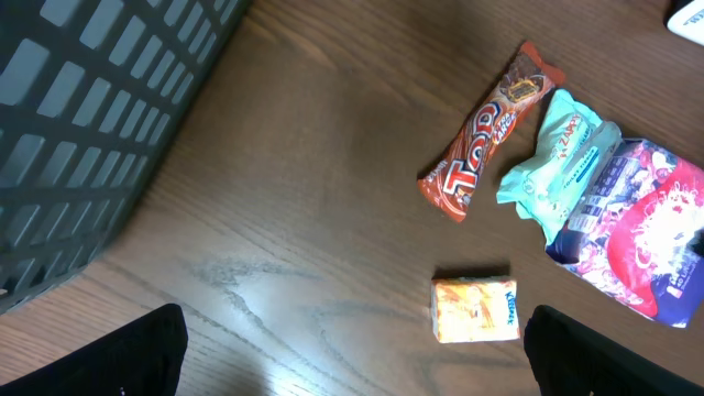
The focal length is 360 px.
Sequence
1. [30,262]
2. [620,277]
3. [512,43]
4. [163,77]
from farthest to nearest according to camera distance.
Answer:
[512,43] > [620,277] > [163,77] > [30,262]

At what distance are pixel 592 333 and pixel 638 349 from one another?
37.8 cm

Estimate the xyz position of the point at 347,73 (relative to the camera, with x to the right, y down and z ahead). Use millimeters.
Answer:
(-7, -117, 332)

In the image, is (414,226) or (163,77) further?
(414,226)

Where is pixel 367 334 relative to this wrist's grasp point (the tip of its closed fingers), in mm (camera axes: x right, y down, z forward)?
(13, 92, 236)

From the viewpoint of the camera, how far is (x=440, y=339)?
310 mm

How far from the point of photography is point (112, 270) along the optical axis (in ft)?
1.036

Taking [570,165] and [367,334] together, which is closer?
[570,165]

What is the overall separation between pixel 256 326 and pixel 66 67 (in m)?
0.245

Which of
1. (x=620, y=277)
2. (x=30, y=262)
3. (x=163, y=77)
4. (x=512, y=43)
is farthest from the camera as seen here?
(x=512, y=43)

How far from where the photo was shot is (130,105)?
218mm

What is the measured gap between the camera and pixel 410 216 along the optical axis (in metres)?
0.335

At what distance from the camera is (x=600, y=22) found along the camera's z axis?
350 mm

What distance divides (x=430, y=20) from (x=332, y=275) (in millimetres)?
258

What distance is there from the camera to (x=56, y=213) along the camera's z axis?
0.202 m

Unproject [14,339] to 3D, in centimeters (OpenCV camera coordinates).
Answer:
(-29.7, 12.2, 31.0)

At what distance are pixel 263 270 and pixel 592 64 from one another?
1.230 feet

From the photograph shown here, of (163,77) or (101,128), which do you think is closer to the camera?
(101,128)

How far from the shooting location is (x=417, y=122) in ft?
1.104

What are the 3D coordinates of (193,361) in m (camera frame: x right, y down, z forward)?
(-0.146, 0.146, 0.320)

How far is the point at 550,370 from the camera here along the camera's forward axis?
0.085 m

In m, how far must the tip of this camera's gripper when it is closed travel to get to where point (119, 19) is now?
0.181

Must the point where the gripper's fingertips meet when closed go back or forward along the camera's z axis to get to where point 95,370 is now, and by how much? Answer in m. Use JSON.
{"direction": "back", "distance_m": 0.028}

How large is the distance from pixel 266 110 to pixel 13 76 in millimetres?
203

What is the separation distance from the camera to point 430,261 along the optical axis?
336mm

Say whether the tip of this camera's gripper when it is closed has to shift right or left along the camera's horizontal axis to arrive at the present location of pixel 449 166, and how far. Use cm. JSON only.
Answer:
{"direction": "right", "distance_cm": 8.4}

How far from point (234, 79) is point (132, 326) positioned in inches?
11.30
